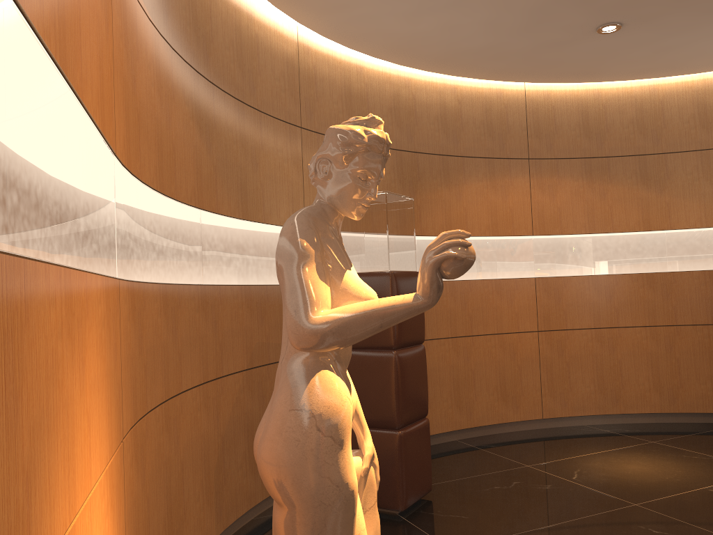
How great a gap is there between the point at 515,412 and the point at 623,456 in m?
1.13

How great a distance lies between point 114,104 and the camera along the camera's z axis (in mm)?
2018

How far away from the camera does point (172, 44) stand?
3.01 metres

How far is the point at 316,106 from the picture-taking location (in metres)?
4.69

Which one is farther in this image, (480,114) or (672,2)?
(480,114)

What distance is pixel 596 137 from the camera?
6.05 m

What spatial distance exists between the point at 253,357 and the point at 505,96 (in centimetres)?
369

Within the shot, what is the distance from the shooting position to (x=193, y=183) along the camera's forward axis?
3202 mm

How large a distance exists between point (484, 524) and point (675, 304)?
3.49 metres

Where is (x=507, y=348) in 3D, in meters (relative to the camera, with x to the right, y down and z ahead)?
(1.43, 0.76, 5.81)

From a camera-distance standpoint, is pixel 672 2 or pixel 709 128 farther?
pixel 709 128

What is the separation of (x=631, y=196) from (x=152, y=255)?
4.95 metres

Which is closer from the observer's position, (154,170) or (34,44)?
(34,44)

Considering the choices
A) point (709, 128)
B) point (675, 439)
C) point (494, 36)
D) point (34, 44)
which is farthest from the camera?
point (709, 128)

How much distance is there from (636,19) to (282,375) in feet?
14.4

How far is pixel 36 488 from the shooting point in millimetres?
995

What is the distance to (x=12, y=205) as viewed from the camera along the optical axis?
0.94 m

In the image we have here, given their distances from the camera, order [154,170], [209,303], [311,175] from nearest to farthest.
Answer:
1. [311,175]
2. [154,170]
3. [209,303]

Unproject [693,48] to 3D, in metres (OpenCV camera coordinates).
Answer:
(2.84, -1.85, 5.20)

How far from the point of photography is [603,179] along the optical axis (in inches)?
238

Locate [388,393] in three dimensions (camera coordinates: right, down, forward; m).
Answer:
(0.20, 0.77, 3.78)

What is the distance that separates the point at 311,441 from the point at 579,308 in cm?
515

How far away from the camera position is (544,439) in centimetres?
551
